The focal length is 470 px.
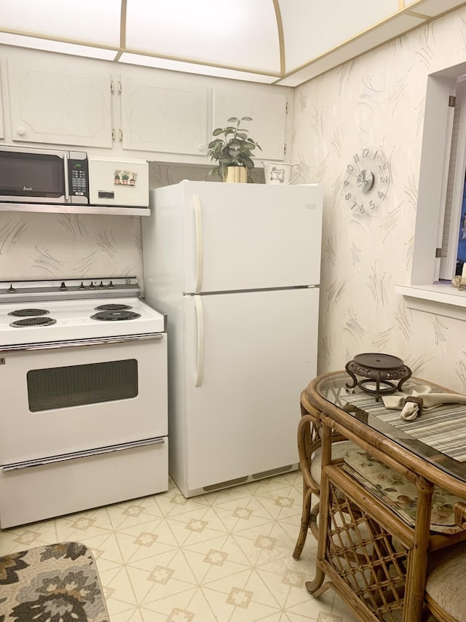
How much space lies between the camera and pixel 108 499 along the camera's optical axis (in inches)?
91.8

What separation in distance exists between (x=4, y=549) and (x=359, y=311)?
1.95 m

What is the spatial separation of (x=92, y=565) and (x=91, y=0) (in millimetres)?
2469

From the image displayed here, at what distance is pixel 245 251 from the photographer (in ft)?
7.45

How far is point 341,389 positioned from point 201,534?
3.26 feet

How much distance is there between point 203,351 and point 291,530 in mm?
921

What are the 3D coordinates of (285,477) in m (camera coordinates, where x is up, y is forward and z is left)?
(-0.93, 2.65, -0.30)

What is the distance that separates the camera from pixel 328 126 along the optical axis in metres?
2.56

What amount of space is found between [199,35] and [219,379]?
5.65ft

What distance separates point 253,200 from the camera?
7.35 feet

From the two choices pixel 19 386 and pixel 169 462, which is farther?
pixel 169 462

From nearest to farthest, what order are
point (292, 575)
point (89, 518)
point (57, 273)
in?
point (292, 575), point (89, 518), point (57, 273)

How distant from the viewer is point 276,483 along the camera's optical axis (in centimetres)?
259

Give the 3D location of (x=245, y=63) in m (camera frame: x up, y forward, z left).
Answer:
(1.32, 2.53, -0.06)

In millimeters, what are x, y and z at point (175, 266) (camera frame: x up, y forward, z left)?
(213, 2268, 273)

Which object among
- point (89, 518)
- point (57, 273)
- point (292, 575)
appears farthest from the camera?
point (57, 273)

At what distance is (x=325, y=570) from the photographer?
1.72 metres

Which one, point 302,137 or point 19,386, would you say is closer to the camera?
point 19,386

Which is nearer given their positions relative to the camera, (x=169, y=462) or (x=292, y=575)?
(x=292, y=575)

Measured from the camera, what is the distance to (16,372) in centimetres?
205

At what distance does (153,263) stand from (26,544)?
4.84 ft

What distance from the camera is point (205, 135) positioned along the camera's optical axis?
2631mm

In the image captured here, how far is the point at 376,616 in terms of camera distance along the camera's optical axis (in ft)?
4.79
